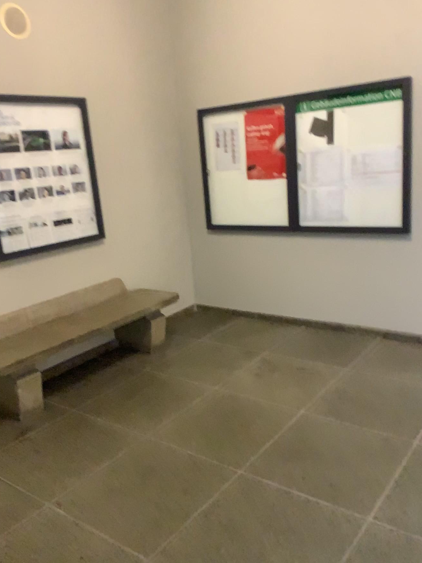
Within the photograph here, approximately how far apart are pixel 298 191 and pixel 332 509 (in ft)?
8.95

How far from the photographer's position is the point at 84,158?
413cm

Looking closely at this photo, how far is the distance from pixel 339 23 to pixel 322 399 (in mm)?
2781

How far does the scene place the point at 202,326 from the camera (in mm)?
4852

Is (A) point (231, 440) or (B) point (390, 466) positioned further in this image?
(A) point (231, 440)

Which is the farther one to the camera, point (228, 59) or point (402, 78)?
point (228, 59)

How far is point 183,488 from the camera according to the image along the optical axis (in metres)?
2.54

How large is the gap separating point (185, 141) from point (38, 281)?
2019 mm

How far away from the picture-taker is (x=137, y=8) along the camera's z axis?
14.5 ft

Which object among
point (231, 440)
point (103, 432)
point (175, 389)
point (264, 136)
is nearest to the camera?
point (231, 440)

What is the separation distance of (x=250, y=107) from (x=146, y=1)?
1.34m

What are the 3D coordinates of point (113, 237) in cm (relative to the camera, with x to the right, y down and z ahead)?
(-86, -38, 447)

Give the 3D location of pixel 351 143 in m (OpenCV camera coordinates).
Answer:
(1.10, -1.08, 3.98)

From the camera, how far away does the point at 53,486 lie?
104 inches

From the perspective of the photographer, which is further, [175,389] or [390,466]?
[175,389]

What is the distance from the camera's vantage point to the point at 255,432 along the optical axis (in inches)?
117

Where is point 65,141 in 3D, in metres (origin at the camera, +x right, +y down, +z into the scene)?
(-1.14, -1.09, 3.97)

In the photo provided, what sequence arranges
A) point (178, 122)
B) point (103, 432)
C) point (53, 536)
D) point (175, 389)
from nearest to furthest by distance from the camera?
1. point (53, 536)
2. point (103, 432)
3. point (175, 389)
4. point (178, 122)

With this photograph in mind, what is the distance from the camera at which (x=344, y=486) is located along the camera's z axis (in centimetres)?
245

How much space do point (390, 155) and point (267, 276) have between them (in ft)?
5.08

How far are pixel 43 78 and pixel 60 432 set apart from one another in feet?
8.31

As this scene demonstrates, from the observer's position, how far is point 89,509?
96.2 inches

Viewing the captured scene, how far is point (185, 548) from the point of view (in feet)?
7.02
